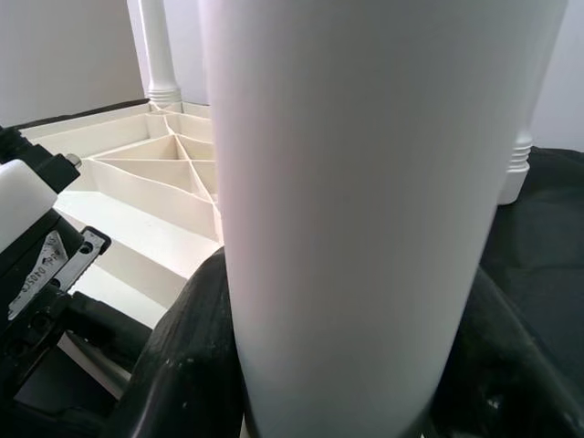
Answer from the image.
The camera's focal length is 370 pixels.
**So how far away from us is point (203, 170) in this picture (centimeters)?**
35.0

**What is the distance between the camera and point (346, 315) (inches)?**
2.0

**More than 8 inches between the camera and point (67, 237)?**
No.

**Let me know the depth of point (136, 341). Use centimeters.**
16.2

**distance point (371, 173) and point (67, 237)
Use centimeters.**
10.7

